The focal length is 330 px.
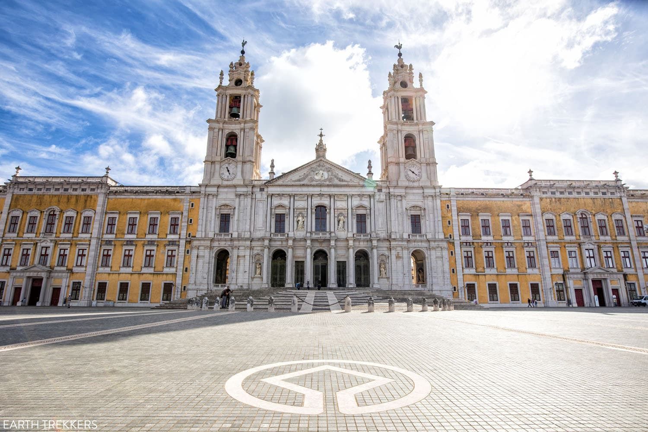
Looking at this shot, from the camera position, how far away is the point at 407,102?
42656 mm

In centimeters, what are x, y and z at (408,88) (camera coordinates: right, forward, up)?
(1064, 4200, 1603)

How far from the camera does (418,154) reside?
3941cm

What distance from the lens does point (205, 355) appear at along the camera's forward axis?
290 inches

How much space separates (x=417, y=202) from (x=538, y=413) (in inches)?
1348

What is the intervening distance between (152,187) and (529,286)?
42.4 meters

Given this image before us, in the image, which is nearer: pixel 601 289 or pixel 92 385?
pixel 92 385

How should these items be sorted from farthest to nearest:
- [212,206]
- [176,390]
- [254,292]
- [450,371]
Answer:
[212,206] → [254,292] → [450,371] → [176,390]

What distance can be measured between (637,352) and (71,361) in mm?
12730

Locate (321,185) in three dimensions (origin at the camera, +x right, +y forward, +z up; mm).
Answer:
(-314, 37281, 3359)

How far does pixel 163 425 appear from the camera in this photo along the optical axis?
12.4 feet

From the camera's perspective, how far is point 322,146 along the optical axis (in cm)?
3916

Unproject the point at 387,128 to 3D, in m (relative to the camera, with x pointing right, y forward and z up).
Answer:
(7.66, 40.06, 10.57)

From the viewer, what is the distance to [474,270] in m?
35.2

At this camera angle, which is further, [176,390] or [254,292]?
[254,292]

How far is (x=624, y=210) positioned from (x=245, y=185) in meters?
42.2

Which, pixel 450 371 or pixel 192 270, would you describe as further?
pixel 192 270

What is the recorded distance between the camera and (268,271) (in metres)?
35.0

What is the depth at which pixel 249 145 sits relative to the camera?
39375mm

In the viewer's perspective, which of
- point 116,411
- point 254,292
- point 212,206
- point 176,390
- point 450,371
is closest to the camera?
point 116,411

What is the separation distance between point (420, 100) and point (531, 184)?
16.2 m

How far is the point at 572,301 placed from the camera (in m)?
33.9

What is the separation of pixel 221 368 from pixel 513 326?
1242cm
